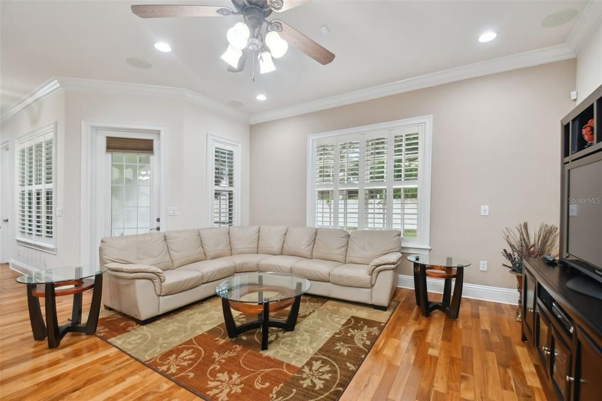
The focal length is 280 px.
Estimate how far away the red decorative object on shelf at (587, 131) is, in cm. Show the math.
Opposite edges: (589, 119), (589, 144)
Real span ≈ 18.9 cm
Span in the image = 144 - 119 = 25 px
Depth = focal length · real span / span in the image = 280 · 18.9 / 25 = 211.7 cm
